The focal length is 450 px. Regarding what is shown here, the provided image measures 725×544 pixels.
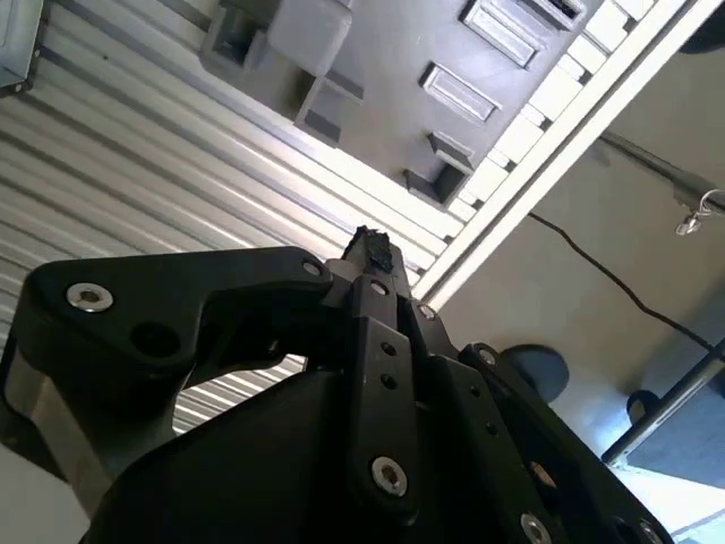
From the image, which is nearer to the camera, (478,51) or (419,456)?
(419,456)

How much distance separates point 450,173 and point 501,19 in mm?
106

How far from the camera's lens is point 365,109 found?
1.076 ft

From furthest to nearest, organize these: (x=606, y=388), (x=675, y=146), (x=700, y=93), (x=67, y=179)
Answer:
(x=606, y=388) → (x=675, y=146) → (x=700, y=93) → (x=67, y=179)

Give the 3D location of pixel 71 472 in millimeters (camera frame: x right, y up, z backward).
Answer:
(-42, -29, -65)

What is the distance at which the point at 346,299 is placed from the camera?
0.114m

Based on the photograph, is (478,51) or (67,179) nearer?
(478,51)

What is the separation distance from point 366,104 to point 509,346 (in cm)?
132.9

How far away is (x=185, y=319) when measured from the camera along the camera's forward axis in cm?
7.4

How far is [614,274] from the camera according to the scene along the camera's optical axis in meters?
1.347

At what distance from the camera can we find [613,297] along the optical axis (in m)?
1.395

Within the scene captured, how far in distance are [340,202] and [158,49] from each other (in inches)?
6.78

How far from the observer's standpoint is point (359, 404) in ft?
0.238

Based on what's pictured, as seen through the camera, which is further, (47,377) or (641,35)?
(641,35)

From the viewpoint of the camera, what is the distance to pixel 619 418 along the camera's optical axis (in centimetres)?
171.4

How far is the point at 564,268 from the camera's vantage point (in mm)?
1334

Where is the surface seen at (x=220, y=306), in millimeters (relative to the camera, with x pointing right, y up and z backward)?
(-27, -7, -87)

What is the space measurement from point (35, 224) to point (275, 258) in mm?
387

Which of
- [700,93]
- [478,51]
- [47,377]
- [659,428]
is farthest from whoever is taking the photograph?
[659,428]

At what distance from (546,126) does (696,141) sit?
3.546 ft

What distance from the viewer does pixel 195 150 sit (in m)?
0.352

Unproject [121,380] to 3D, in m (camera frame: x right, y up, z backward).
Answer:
(-0.034, -0.016, -0.064)

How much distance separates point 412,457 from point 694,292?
1675mm
